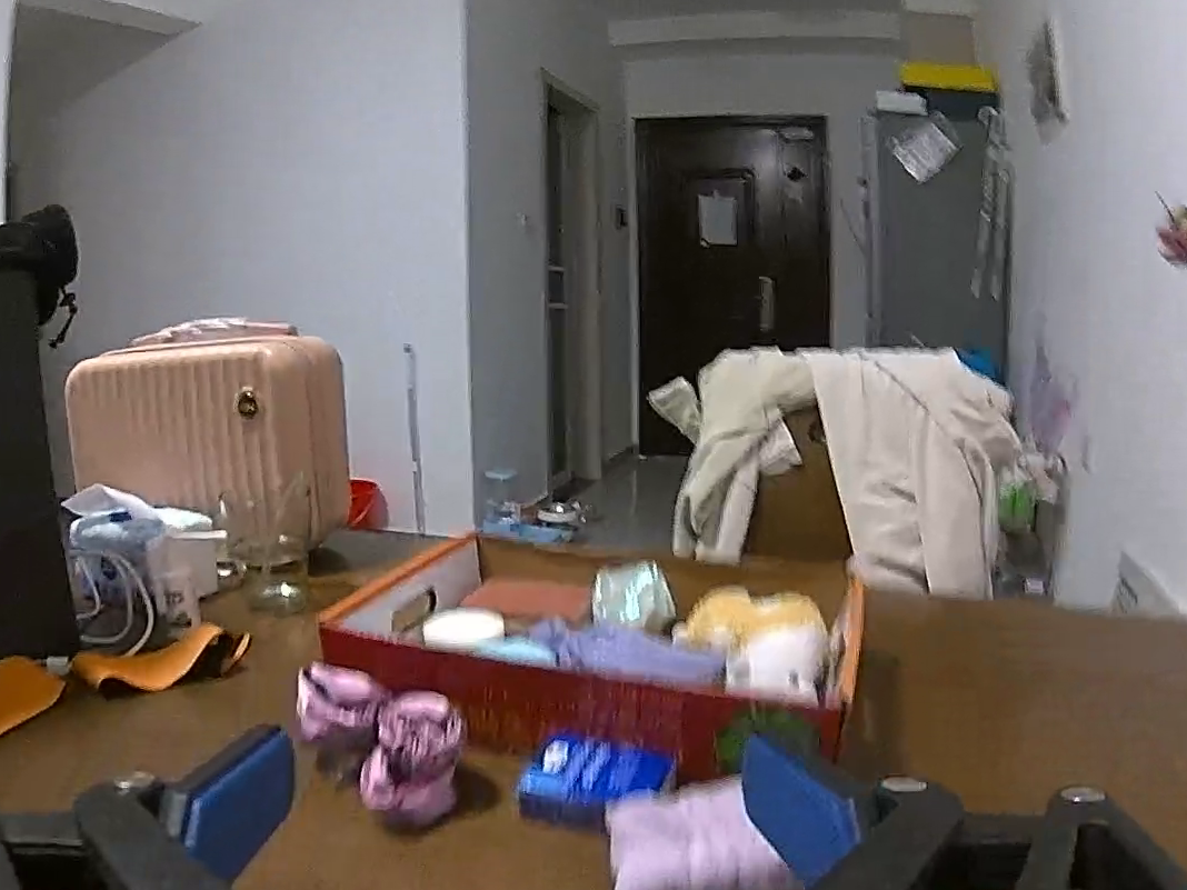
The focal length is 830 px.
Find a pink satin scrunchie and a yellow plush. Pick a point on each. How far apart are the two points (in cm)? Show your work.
Pink satin scrunchie: pixel (405, 782), depth ≈ 43.2 cm
Yellow plush: pixel (726, 617), depth ≈ 57.7 cm
Gap in the image plane ≈ 22.2 cm
Depth gap = 57.7 - 43.2 = 14.5 cm
Total distance = √(gap in the image plane² + depth gap²) = √(22.2² + 14.5²) = 26.5 cm
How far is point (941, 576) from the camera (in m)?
1.11
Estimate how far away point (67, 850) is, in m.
0.08
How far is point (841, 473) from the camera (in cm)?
120.1
